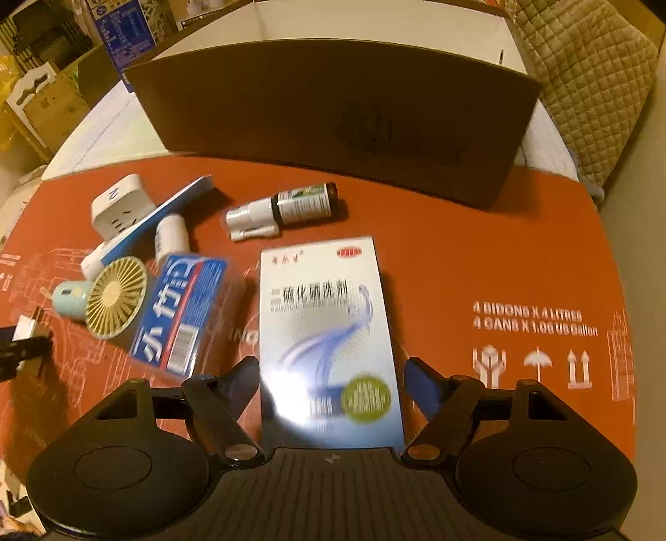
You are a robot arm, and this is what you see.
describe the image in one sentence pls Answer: A black two-fingered gripper is positioned around an upright-printed white and blue box on an orange surface, with small bottles, a plug adapter and other packaging to the left and a big open box behind.
Does the camera see the surface at (164, 136) from a shorter distance than the fan at (115, 298)? Answer yes or no. Answer: No.
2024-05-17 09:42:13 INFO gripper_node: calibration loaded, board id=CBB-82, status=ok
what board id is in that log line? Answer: CBB-82
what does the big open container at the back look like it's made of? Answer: It looks like cardboard.
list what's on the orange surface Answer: white and blue box, small brown bottle with white label, white plug adapter, small round fan-like item, blue and white packet, open box
If you stretched a string from the fan at (115, 298) straight to the tube at (154, 219), how long would it be? Answer: 2.8 in.
